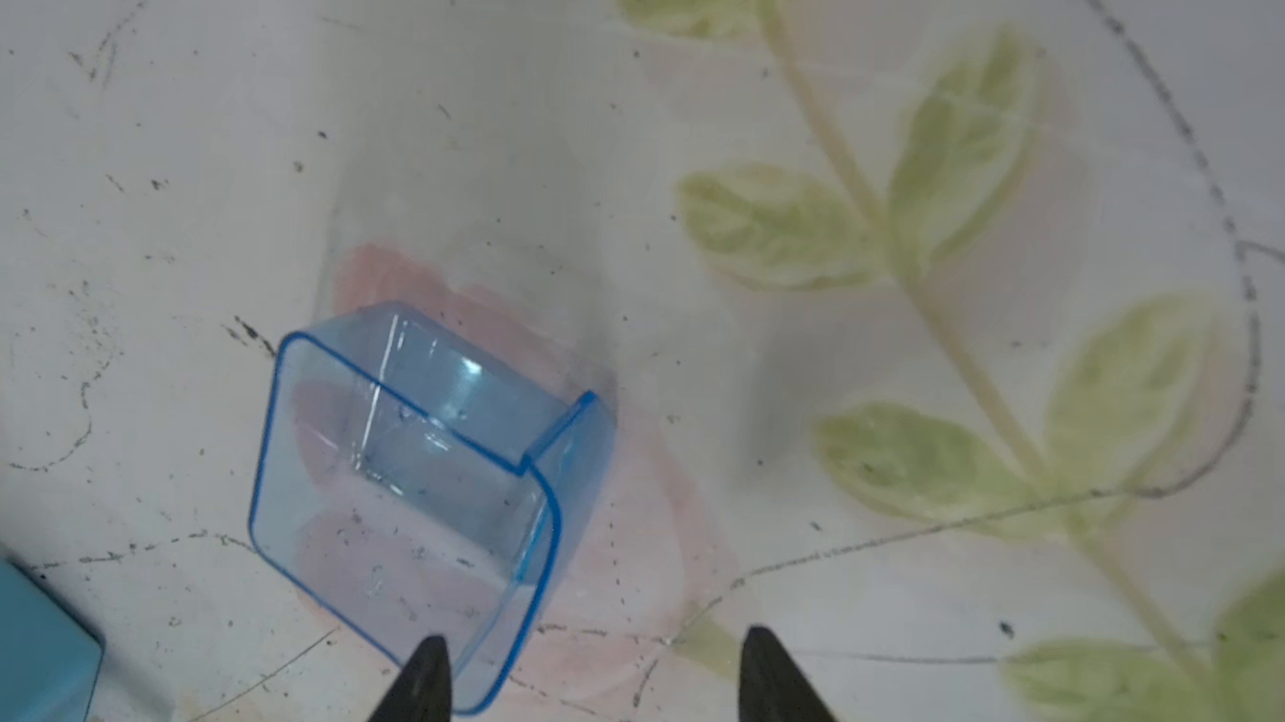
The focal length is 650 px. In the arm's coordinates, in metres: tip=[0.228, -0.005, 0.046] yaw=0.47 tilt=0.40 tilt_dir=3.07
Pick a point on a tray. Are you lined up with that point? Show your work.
Tray: pixel (414, 498)
Where the gripper would land: (652, 529)
Offset right in the image ≈ -0.055 m
Offset up in the image ≈ -0.005 m, after correcting for the viewing angle (in raw pixels, the point is above the landing spot)
Image right, in the arm's axes = (cos(yaw), sin(yaw)) = (cos(0.47), sin(0.47)) = (0.892, 0.453)
Image up, in the arm's axes = (-sin(yaw), cos(yaw)) = (-0.453, 0.892)
Move = offset right × image right + offset up × image up = -0.055 × (0.892, 0.453) + (-0.005) × (-0.453, 0.892) = (-0.047, -0.029) m
New position = tip + move = (0.228, -0.005) + (-0.047, -0.029) = (0.181, -0.034) m
Distance to move = √((-0.047)² + (-0.029)²) = 0.055 m
Lined up (within 0.02 m)? 0.055 ≥ 0.02, so no
